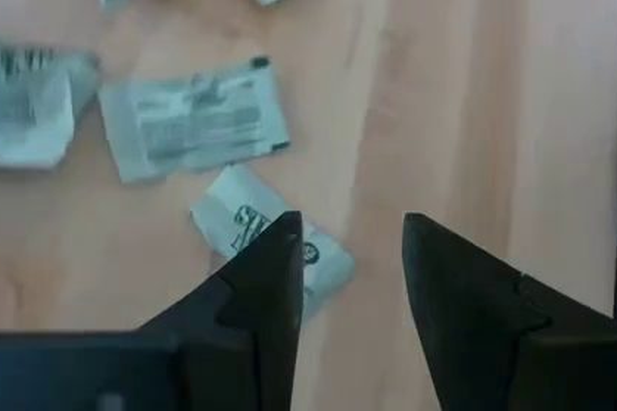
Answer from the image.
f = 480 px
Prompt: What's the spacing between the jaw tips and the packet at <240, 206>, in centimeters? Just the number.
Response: 6.7

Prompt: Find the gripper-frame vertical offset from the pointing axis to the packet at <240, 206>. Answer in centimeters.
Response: down: 2.0

